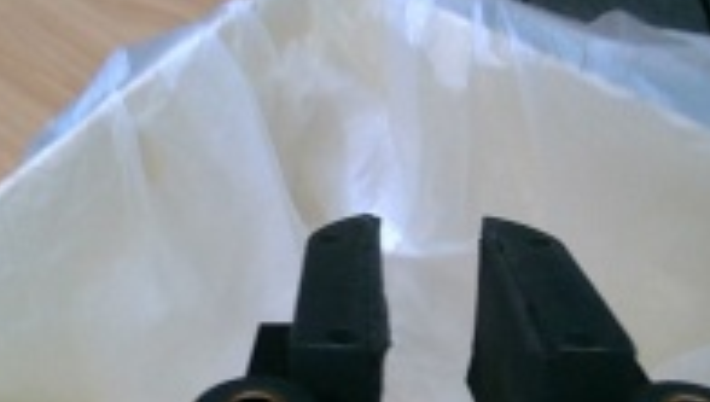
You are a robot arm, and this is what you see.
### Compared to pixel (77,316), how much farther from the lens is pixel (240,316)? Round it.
3 centimeters.

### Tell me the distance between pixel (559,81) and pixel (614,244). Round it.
4 centimeters.

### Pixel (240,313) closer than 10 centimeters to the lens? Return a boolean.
False

